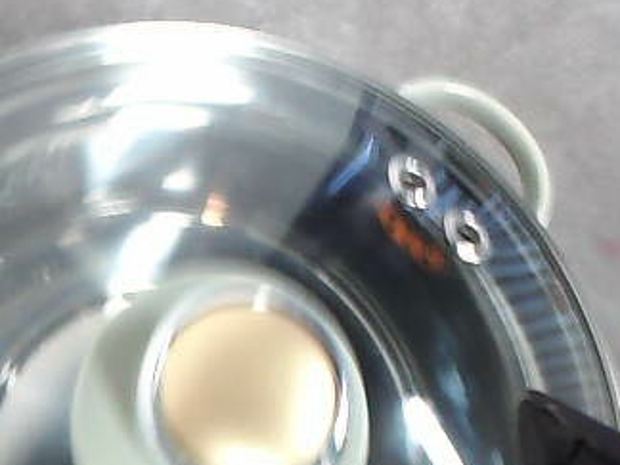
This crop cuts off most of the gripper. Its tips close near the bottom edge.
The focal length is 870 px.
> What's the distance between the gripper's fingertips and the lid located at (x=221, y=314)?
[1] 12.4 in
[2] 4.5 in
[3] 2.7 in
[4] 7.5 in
3
